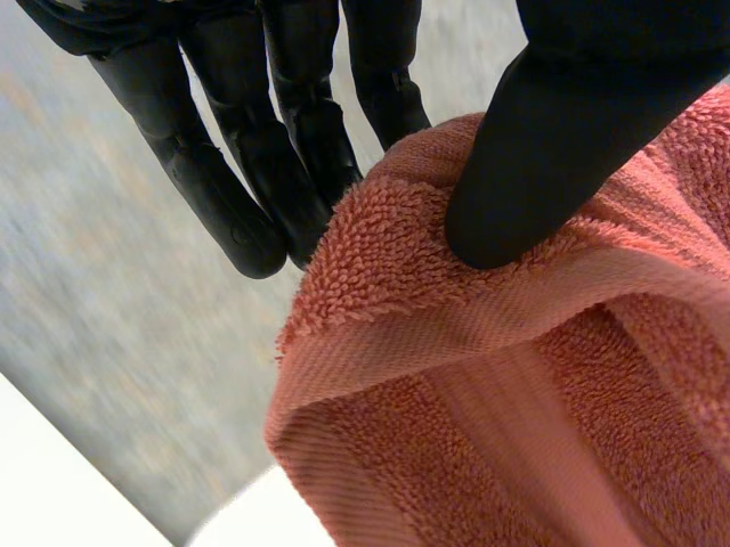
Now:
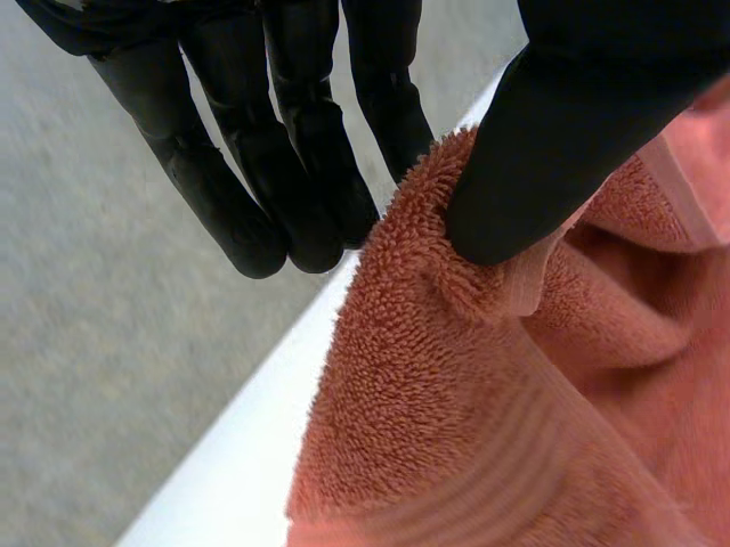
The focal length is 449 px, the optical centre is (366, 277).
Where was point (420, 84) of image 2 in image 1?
hidden
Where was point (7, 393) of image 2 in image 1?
[187, 346]
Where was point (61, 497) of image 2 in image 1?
[205, 449]
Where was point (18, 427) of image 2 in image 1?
[189, 378]
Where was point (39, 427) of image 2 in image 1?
[203, 383]
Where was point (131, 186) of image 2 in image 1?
hidden
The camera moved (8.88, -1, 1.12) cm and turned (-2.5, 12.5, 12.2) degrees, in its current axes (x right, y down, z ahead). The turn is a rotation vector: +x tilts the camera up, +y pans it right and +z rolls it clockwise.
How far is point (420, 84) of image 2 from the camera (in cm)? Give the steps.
Match in image 1: hidden, so can't triangulate
Estimated depth ≈ 86.3 cm
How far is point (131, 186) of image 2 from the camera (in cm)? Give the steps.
Match in image 1: hidden, so can't triangulate
Estimated depth ≈ 59.8 cm
